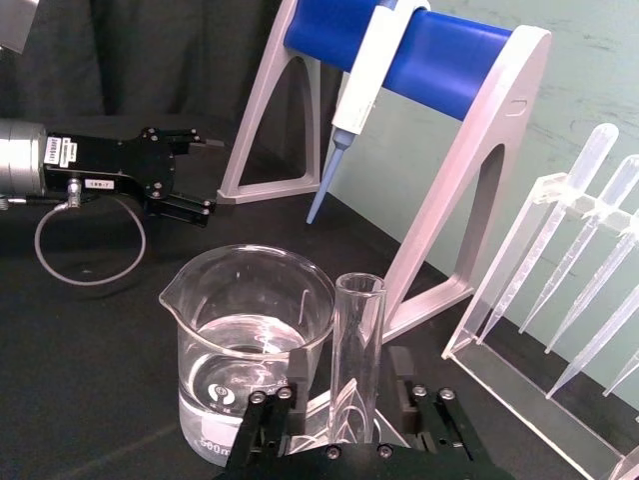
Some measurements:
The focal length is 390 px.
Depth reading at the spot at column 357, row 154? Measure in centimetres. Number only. 95.5
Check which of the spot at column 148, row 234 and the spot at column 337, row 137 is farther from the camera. spot at column 148, row 234
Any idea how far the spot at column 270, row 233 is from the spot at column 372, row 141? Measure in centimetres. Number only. 50.0
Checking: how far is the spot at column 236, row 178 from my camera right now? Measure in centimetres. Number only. 52.8
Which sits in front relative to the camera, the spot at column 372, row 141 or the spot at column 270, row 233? spot at column 270, row 233
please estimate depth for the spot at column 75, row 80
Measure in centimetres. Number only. 63.9
